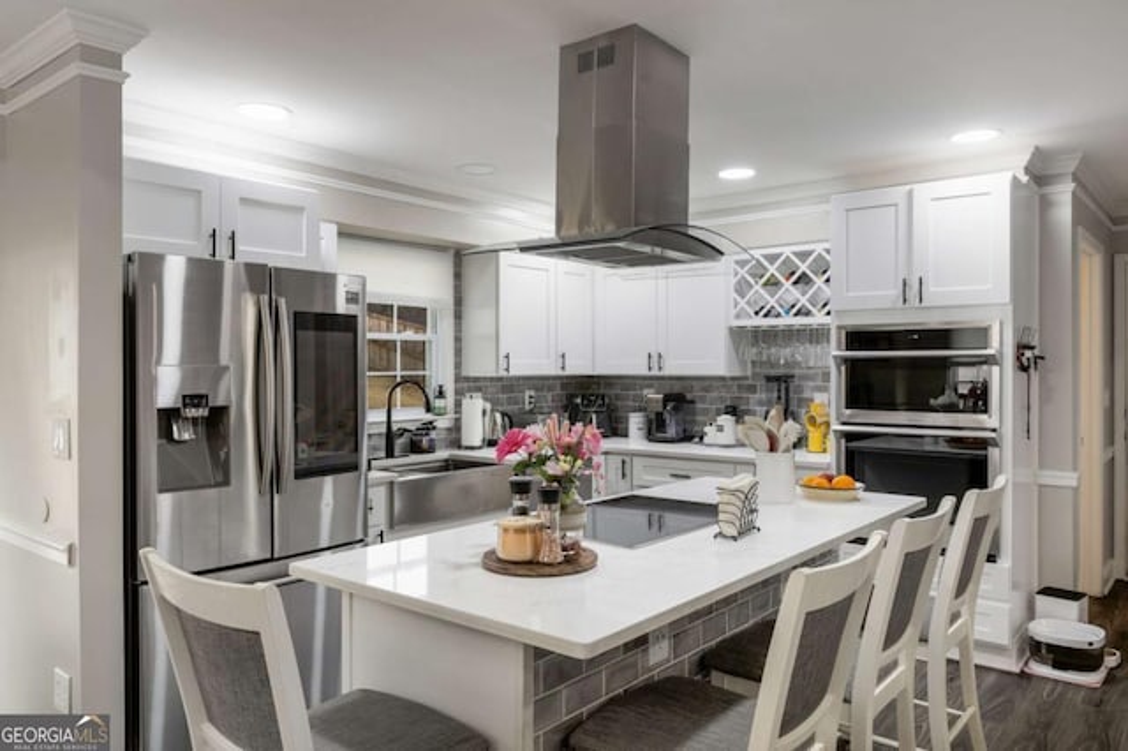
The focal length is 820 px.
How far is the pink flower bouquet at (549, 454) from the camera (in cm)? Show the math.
Edge pixels: (513, 428), (591, 472)
Actual size ≈ 24.3 cm
Size in pixels = √((591 − 513)² + (472 − 428)²) = 90 px
Depth = focal length × actual size / size in pixels = 820 × 24.3 / 90 = 221.4 cm
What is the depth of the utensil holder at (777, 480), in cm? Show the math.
Edge pixels: (775, 452), (775, 504)
Actual size ≈ 18.9 cm
Size in pixels = 504 − 452 = 52 px
Depth = focal length × actual size / size in pixels = 820 × 18.9 / 52 = 298.0 cm
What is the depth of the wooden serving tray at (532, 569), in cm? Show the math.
Edge pixels: (480, 564), (597, 559)
Actual size ≈ 28.8 cm
Size in pixels = √((597 − 480)² + (564 − 559)²) = 117 px
Depth = focal length × actual size / size in pixels = 820 × 28.8 / 117 = 201.8 cm
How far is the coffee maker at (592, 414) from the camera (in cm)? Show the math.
Edge pixels: (564, 412), (614, 412)
Actual size ≈ 35.5 cm
Size in pixels = 614 − 564 = 50 px
Depth = focal length × actual size / size in pixels = 820 × 35.5 / 50 = 582.2 cm
